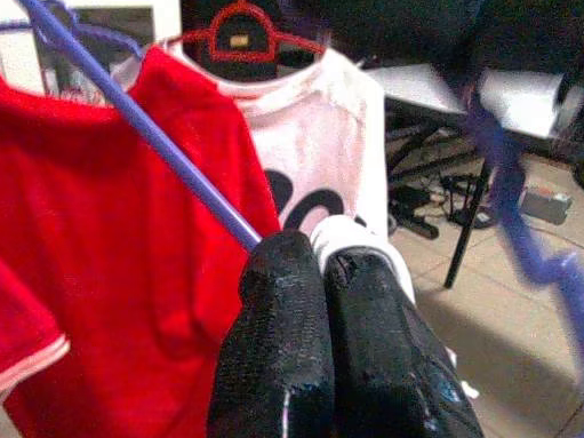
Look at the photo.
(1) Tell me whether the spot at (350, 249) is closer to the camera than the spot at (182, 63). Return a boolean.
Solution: true
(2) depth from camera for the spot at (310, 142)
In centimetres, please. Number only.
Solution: 59.6
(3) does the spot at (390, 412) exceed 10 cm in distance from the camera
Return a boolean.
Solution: false
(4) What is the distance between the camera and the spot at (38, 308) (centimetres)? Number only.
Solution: 32.1
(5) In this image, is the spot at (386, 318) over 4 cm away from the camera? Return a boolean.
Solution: true
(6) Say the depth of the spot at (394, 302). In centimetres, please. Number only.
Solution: 7.2
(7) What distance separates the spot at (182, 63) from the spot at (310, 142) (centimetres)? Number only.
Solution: 23.5
